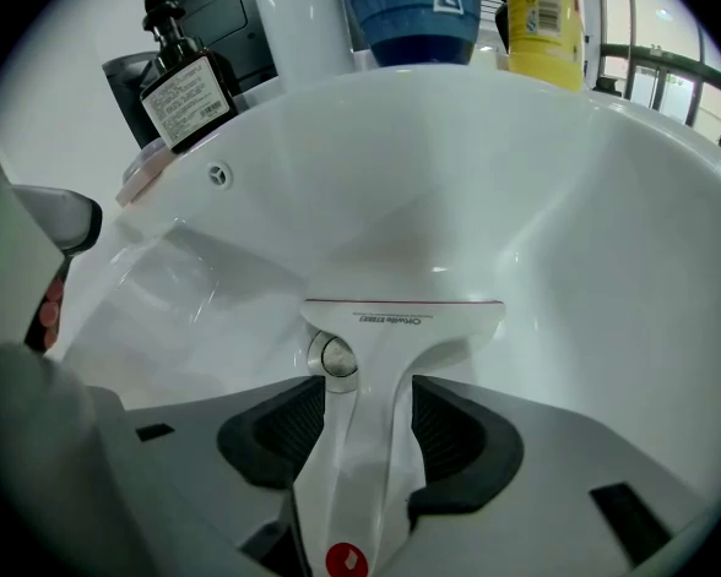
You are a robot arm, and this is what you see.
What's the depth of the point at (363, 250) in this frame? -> 0.149 meters.
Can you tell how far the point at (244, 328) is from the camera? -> 0.167 meters.
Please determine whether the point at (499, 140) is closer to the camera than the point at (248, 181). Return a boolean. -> True
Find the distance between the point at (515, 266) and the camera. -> 0.120 meters.
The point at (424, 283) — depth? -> 0.143 meters.
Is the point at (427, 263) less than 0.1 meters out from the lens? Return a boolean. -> False
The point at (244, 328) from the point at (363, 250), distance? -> 0.139 meters.
